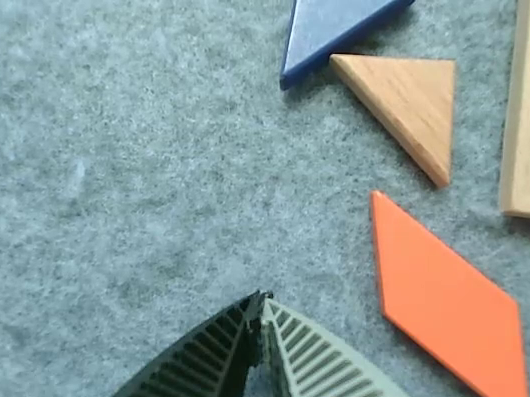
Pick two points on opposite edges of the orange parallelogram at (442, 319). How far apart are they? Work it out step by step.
Real span ≈ 2.5 cm
Endpoints: (421, 346), (482, 273)
Span in pixels = sqrt((482 - 421)^2 + (346 - 273)^2) = 95 px
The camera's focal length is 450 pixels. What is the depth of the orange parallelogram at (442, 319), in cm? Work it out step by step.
Distance from the camera = focal length * real span / span in pixels = 450 * 2.5 / 95 = 11.8 cm
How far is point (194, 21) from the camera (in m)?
0.14
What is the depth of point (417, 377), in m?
0.13
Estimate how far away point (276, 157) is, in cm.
13.4
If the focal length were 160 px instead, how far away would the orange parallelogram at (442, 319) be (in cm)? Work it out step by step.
Distance from the camera = focal length * real span / span in pixels = 160 * 2.5 / 95 = 4.2 cm
